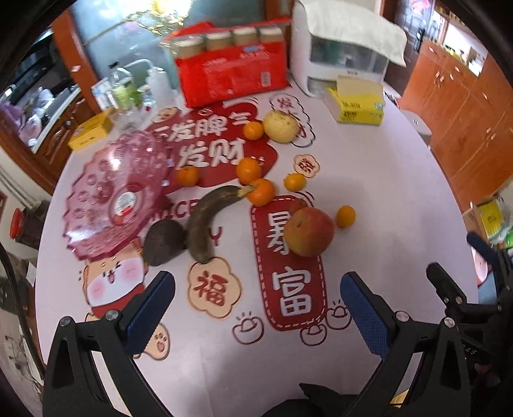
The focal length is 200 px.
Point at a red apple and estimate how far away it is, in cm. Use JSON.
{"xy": [308, 231], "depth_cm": 24.3}
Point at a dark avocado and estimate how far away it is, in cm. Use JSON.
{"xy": [163, 238], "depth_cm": 25.4}
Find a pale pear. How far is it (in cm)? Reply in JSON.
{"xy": [281, 126], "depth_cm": 33.5}
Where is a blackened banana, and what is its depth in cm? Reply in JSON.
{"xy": [208, 221], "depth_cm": 29.6}
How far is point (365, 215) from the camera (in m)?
0.31
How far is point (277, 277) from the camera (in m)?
0.27
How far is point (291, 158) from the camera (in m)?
0.36
